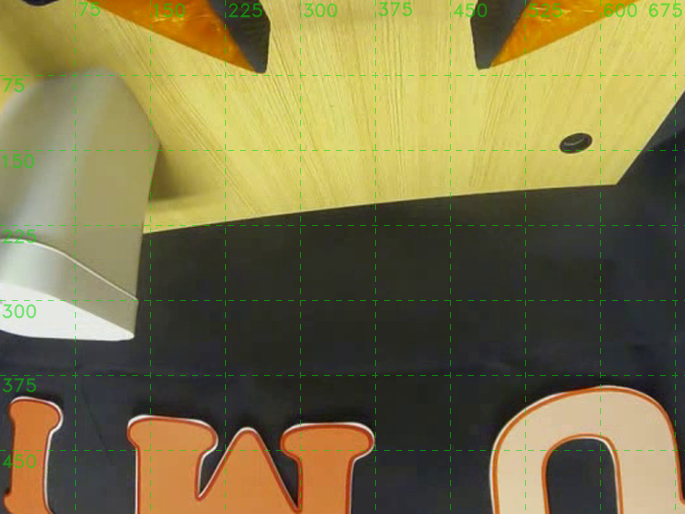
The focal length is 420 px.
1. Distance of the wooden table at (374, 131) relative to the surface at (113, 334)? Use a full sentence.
The 3D distance between the surface at (113, 334) and the wooden table at (374, 131) comes to 43.3 centimetres.
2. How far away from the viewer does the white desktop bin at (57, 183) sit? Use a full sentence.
From where the picture was taken, the white desktop bin at (57, 183) is about 31.3 centimetres away.
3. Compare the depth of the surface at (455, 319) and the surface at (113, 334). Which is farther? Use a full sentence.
Between the surface at (455, 319) and the surface at (113, 334), the one lying at greater depth is the surface at (455, 319).
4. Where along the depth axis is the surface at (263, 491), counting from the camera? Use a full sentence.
By my estimate, the surface at (263, 491) is 44.5 centimetres from the camera.
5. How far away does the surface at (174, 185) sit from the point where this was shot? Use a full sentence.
From the viewpoint of this photo, the surface at (174, 185) is 60.3 centimetres away.
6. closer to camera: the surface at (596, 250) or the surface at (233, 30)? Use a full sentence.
Of the surface at (596, 250) and the surface at (233, 30), nearest the camera position is the surface at (233, 30).
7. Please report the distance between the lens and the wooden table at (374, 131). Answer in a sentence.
The distance from the camera to the wooden table at (374, 131) comes out to 50.7 centimetres.
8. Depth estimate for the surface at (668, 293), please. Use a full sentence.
The surface at (668, 293) lies at roughly 44.2 centimetres from the camera.
